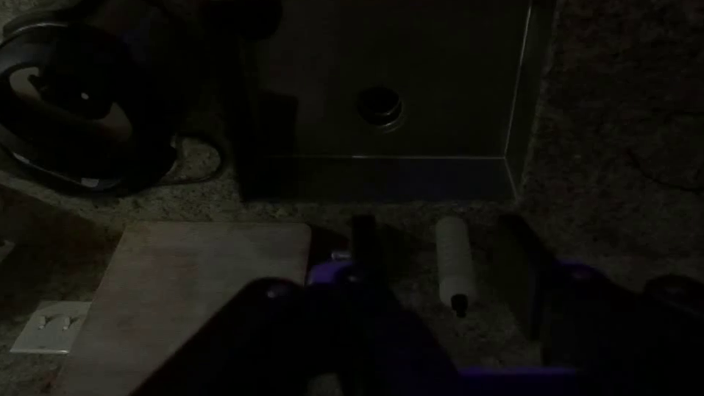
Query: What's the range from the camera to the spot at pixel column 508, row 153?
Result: 1070mm.
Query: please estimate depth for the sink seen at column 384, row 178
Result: 1088mm.
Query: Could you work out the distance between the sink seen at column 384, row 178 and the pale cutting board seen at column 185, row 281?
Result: 430mm.
